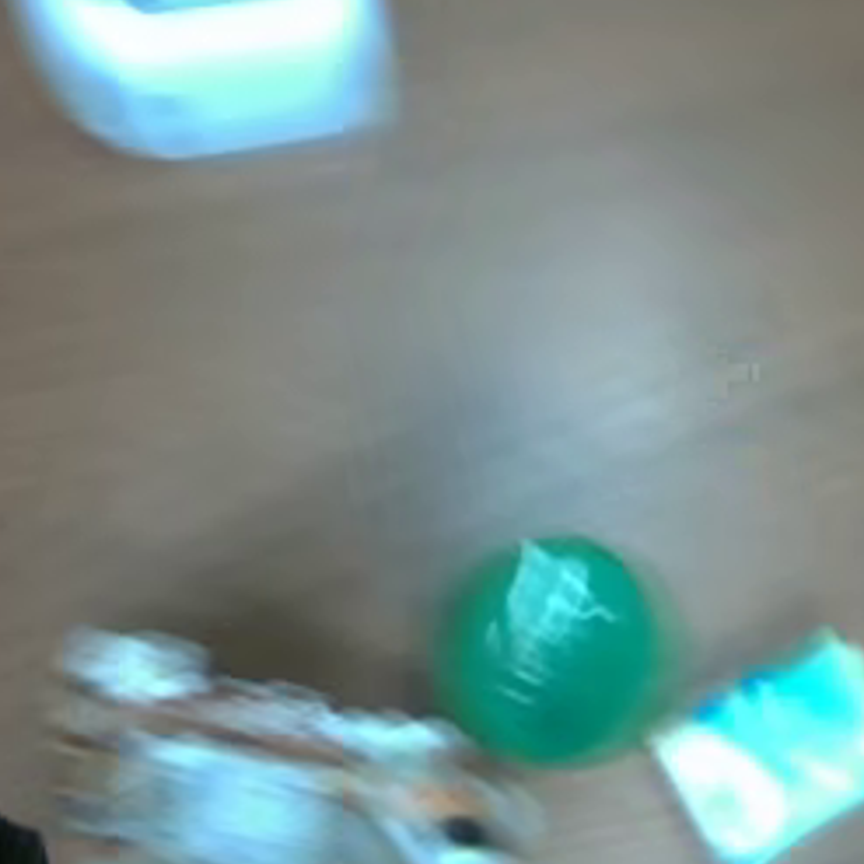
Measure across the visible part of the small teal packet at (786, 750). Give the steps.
True span ≈ 5.6 cm
Endpoints: (745, 677), (828, 823)
Span in the image = √((828 - 745)² + (823 - 677)²) = 168 px
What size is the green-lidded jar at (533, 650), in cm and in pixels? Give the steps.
True span ≈ 6.6 cm
Endpoints: (438, 650), (673, 650)
Span in the image = 673 - 438 = 235 px
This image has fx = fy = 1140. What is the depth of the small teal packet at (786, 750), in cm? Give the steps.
Distance from the camera = focal length × true span / span in the image = 1140 × 5.6 / 168 = 38.0 cm
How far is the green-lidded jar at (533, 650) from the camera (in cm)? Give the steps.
Distance from the camera = focal length × true span / span in the image = 1140 × 6.6 / 235 = 32.0 cm
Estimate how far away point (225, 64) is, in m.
0.354
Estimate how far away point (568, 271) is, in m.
0.417
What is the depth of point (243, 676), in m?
0.391
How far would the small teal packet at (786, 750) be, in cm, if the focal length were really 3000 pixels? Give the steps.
Distance from the camera = focal length × true span / span in the image = 3000 × 5.6 / 168 = 100.0 cm
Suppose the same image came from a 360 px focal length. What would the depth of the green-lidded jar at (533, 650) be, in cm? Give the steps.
Distance from the camera = focal length × true span / span in the image = 360 × 6.6 / 235 = 10.1 cm
